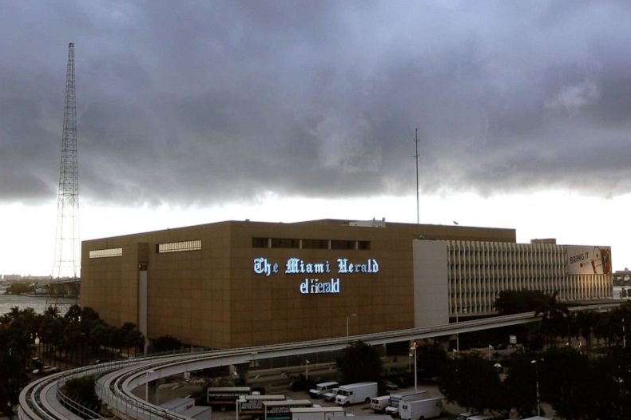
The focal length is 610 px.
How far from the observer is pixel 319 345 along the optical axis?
3071 inches

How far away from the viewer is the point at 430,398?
6044cm

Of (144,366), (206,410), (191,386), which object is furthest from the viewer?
(191,386)

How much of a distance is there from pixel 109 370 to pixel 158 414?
26.7 m

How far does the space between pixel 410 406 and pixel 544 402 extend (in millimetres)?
11826

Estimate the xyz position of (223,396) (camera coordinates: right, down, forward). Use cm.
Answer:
(-963, 1954, 6331)

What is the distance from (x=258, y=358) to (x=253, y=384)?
23.7 feet

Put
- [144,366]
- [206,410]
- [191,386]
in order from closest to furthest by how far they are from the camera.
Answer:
[206,410] → [144,366] → [191,386]

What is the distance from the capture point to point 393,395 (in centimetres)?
6069

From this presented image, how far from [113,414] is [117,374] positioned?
1516 centimetres

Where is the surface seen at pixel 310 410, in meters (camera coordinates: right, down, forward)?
(-0.44, 16.91, 50.98)

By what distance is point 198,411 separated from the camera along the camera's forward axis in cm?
5214

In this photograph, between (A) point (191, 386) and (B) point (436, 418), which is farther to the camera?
(A) point (191, 386)

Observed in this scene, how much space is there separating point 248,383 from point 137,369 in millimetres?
19177

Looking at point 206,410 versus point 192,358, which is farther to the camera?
point 192,358

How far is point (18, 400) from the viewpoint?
5079 centimetres

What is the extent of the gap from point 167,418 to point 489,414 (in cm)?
3430

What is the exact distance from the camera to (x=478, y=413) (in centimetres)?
5662

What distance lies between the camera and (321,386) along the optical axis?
7066cm

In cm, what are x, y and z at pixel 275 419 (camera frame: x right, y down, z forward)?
(-366, 1944, 5613)

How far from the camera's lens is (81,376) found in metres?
56.7

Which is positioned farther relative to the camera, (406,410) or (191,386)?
(191,386)

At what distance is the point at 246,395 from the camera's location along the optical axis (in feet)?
202
